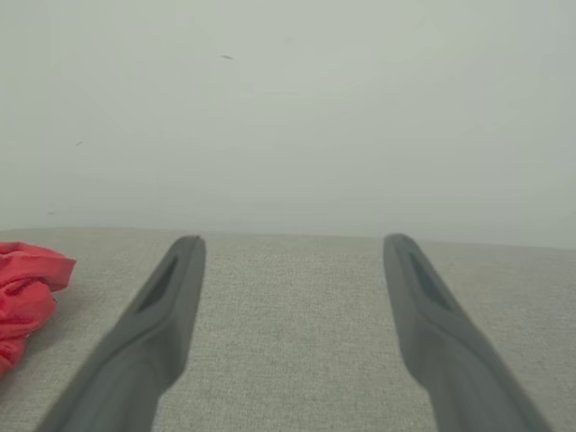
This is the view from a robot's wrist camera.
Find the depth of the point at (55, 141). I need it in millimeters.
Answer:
642 mm.
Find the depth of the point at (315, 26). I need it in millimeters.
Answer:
552 mm.
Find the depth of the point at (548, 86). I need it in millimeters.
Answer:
557 mm.
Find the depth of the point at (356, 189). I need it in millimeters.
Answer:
634 mm.
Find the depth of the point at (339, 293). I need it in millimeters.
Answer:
377 mm.
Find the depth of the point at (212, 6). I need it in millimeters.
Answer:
553 mm.
